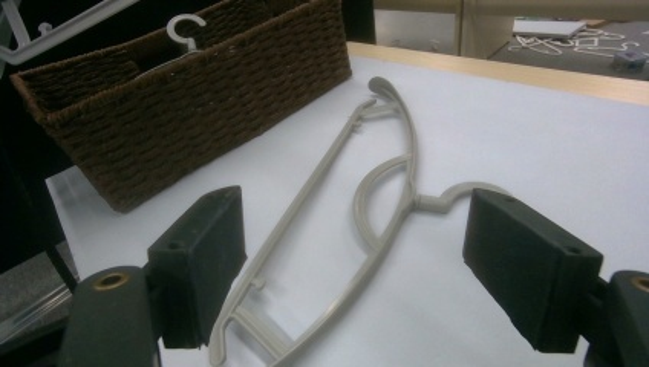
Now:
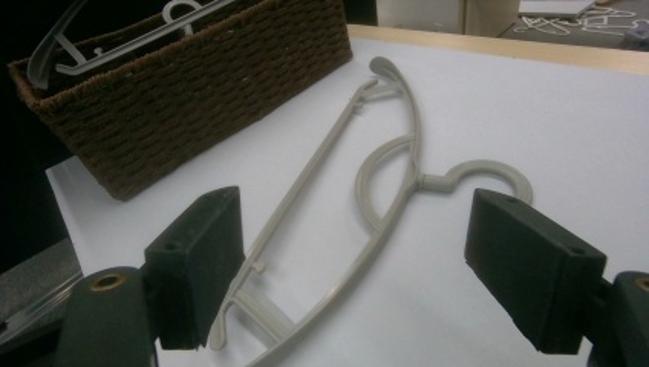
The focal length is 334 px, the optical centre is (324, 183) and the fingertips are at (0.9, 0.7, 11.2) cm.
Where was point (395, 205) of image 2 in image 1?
[392, 224]
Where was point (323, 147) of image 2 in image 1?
[322, 165]
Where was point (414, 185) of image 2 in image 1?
[410, 205]
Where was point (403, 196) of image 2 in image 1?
[400, 215]
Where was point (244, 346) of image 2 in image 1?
[243, 362]
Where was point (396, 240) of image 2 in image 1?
[394, 258]
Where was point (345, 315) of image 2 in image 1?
[343, 333]
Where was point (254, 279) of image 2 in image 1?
[254, 295]
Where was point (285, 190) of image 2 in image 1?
[284, 207]
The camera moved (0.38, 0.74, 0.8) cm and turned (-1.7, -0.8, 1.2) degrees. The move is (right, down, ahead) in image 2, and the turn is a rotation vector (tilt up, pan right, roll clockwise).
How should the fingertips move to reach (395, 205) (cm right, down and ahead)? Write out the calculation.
Match in image 1: (392, 224)
Lens distortion: small
Without the rotation = (392, 224) rotated by (1.7, 0.8, -1.2) degrees = (397, 213)
Parallax in y = 213 - 205 = 8 px, too small to triangulate
Estimated depth ≈ 26.7 cm
Right of the camera = (x - centre x) * depth / focal length = (395 - 324) * 26.7 / 334 = 5.7 cm
Down from the camera = (y - centre y) * depth / focal length = (205 - 183) * 26.7 / 334 = 1.8 cm
Offset = (right, down, depth) - fingertips = (5.7, 1.8, 26.7) - (0.9, 0.7, 11.2) = (4.8, 1.1, 15.5) cm
Would the fingertips close on that exact spot? no
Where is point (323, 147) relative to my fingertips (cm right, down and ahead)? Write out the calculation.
Match in image 1: (322, 165)
Lens distortion: small
Without the rotation = (322, 165) rotated by (1.7, 0.8, -1.2) degrees = (326, 155)
Parallax in y = 155 - 147 = 8 px, too small to triangulate
Estimated depth ≈ 34.6 cm
Right of the camera = (x - centre x) * depth / focal length = (323 - 324) * 34.6 / 334 = -0.1 cm
Down from the camera = (y - centre y) * depth / focal length = (147 - 183) * 34.6 / 334 = -3.7 cm
Offset = (right, down, depth) - fingertips = (-0.1, -3.7, 34.6) - (0.9, 0.7, 11.2) = (-1.0, -4.4, 23.4) cm
Would the fingertips close on that exact spot? no
